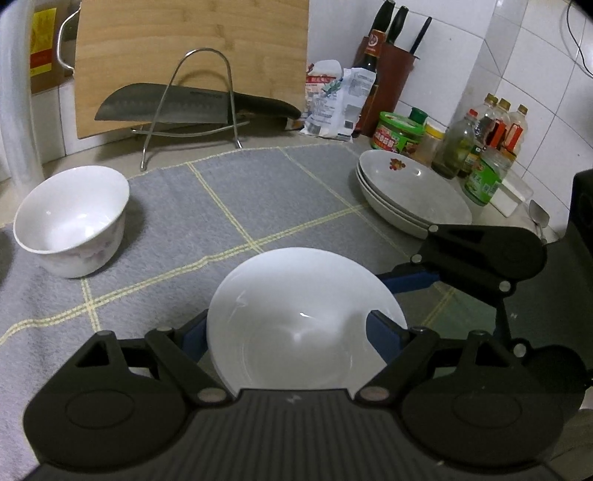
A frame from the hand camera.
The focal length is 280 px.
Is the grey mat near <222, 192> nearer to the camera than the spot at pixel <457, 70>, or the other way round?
grey mat near <222, 192>

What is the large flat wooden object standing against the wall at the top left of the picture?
A wooden cutting board.

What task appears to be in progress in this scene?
A robot appears to be handling tableware on a kitchen counter.

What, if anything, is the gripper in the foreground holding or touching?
The gripper appears to be holding a white bowl between its jaws.

